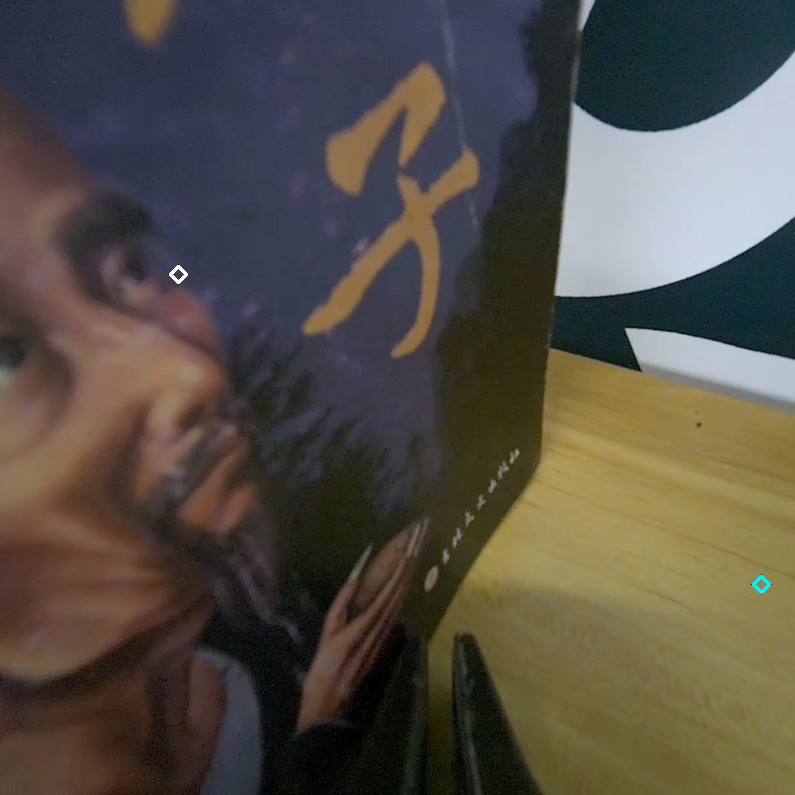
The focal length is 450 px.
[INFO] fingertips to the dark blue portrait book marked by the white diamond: 24 mm left / 78 mm up / 18 mm back
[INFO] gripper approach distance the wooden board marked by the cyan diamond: 18 mm
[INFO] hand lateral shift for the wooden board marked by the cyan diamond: 82 mm right
